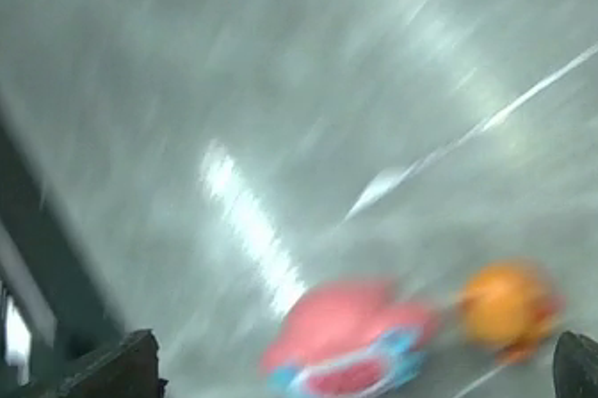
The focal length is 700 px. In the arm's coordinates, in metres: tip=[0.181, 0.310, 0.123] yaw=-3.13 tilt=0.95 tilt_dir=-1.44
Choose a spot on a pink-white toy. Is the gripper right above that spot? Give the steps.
Pink-white toy: pixel (349, 345)
Spot straight below the gripper: (398, 339)
Offset right in the image: about -0.014 m
Offset up in the image: about -0.003 m
Image right, in the arm's axes = (cos(yaw), sin(yaw)) = (cos(-3.13), sin(-3.13)) = (-1.000, -0.012)
Image up, in the arm's axes = (-sin(yaw), cos(yaw)) = (0.012, -1.000)
Move = offset right * image right + offset up * image up = -0.014 * (-1.000, -0.012) + (-0.003) * (0.012, -1.000) = (0.014, 0.003) m
New position = tip + move = (0.181, 0.310) + (0.014, 0.003) = (0.195, 0.313) m
Distance to move = sqrt(0.014^2 + 0.003^2) = 0.014 m
Lined up (within 0.02 m)? 0.014 < 0.02, so yes
